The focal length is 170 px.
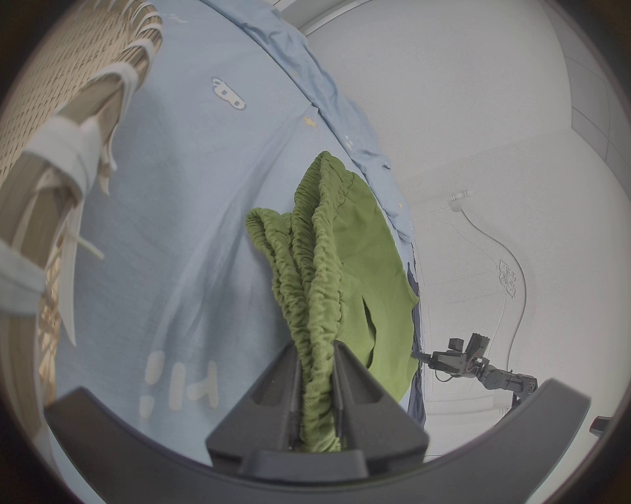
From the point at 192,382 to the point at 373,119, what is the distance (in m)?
1.658

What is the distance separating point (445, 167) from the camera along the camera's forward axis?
4.245ft

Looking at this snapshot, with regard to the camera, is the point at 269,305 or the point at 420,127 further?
the point at 420,127

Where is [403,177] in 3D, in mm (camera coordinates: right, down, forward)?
(902, -770, 1539)

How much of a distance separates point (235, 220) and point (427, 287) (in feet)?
3.730

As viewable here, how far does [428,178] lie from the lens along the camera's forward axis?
1.367 m

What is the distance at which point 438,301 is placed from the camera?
2.785 feet

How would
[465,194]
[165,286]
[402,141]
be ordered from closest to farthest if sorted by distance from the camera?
[165,286] < [465,194] < [402,141]

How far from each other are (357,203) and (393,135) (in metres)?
1.573

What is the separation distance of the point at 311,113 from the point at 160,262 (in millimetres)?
395

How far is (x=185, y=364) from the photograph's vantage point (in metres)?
0.062

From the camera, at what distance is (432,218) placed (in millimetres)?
1107

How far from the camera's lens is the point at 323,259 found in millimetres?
86

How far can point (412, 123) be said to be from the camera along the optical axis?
1.083m

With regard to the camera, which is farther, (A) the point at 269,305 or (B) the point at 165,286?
(A) the point at 269,305

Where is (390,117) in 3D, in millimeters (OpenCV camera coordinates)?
(611, -1097, 1085)

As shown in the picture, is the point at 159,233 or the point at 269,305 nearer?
the point at 159,233

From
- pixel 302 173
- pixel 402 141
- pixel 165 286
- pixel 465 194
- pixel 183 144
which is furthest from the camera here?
pixel 402 141

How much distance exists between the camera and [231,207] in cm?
11.2

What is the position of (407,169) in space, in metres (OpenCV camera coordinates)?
(0.912, -0.820, 1.461)

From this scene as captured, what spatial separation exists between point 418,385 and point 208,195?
2.440ft

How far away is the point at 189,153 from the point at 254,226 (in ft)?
0.234

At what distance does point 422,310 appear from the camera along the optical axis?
0.882 meters
